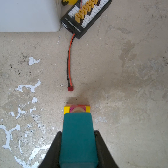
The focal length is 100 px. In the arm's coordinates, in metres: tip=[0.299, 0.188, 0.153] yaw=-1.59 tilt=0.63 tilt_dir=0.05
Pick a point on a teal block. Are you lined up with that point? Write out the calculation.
Teal block: at (77, 143)
Where the gripper would land if it went straight down: (75, 137)
Gap right in the image ≈ 0.003 m
Gap up in the image ≈ 0.002 m
Image right, in the arm's axes = (cos(yaw), sin(yaw)) = (cos(-1.59), sin(-1.59)) = (-0.019, -1.000)
Image up, in the arm's axes = (-sin(yaw), cos(yaw)) = (1.000, -0.019)
Move = gap right × image right + gap up × image up = 0.003 × (-0.019, -1.000) + 0.002 × (1.000, -0.019) = (0.002, -0.003) m
Goal = tip + move = (0.299, 0.188) + (0.002, -0.003) = (0.301, 0.185) m
Distance to move = √(0.002² + (-0.003)²) = 0.004 m
Lined up (within 0.02 m)? 0.004 < 0.02, so yes
